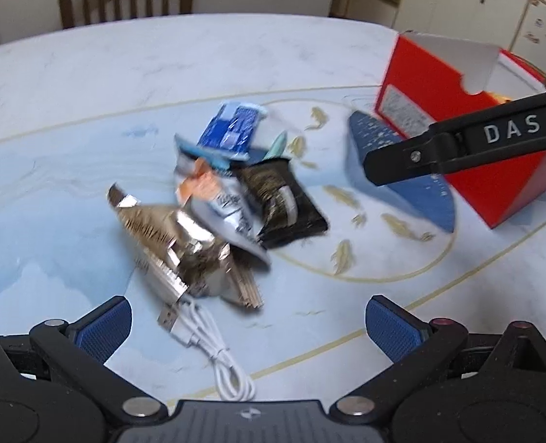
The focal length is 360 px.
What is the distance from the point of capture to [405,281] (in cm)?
26.7

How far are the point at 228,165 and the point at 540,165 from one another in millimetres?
284

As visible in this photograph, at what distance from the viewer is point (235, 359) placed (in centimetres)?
20.7

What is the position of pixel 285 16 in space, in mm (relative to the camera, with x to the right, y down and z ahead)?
(29, -396, 630)

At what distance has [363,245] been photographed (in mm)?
283

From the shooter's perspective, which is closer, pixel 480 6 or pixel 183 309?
pixel 183 309

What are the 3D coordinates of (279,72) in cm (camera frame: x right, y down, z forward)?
(1.0, -19.6, 45.5)

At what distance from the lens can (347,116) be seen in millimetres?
408

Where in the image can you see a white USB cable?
(212,352)

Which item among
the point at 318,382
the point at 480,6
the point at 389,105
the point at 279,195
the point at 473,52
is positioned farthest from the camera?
the point at 480,6

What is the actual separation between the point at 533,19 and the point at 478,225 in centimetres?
202.2

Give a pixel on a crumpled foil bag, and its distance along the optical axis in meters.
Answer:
[175, 248], 0.198 meters

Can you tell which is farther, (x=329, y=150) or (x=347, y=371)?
(x=329, y=150)

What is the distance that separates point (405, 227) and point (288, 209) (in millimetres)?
115

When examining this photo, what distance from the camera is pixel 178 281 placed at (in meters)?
0.19

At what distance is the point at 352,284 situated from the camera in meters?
0.26

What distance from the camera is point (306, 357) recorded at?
21.6 centimetres

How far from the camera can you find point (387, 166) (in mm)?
173

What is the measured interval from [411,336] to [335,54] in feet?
1.75
